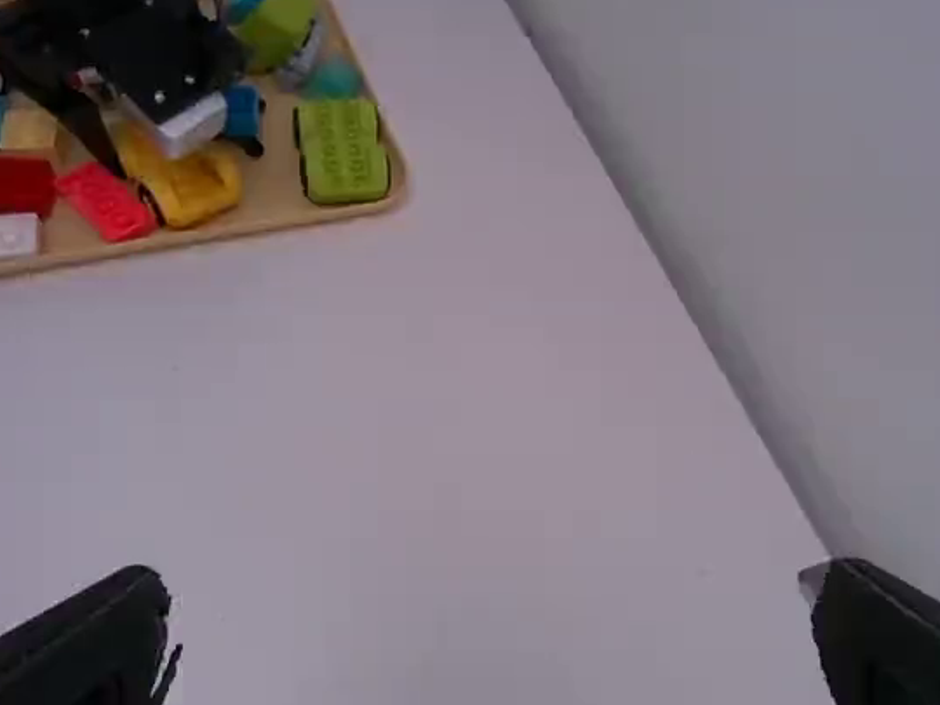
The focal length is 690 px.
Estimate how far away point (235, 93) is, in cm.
48.4
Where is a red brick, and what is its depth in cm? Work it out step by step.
Pixel: (103, 199)
Edge pixels: (89, 220), (125, 185)
Size in pixels = sqrt((125 - 89)^2 + (220 - 185)^2) = 50 px
Actual size: about 3.2 cm
Depth = focal length * actual size / size in pixels = 690 * 3.2 / 50 = 44.2 cm
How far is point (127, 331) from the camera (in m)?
0.41
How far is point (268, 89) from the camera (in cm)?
53.3
